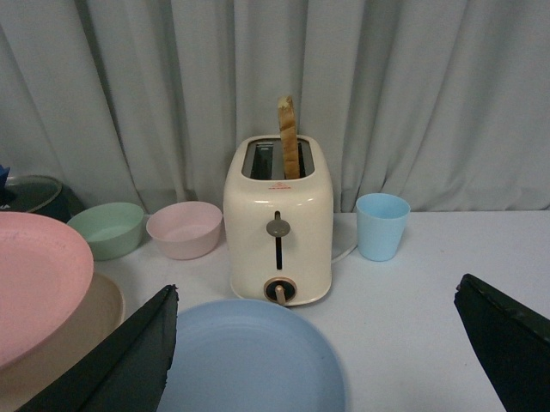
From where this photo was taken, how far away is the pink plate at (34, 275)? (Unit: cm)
36 centimetres
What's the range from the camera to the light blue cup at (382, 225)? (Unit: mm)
467 millimetres
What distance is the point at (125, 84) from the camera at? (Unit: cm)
50 centimetres
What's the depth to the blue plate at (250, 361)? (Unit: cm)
36 centimetres
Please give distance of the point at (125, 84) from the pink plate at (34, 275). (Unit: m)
0.29 metres
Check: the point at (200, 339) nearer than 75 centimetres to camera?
yep
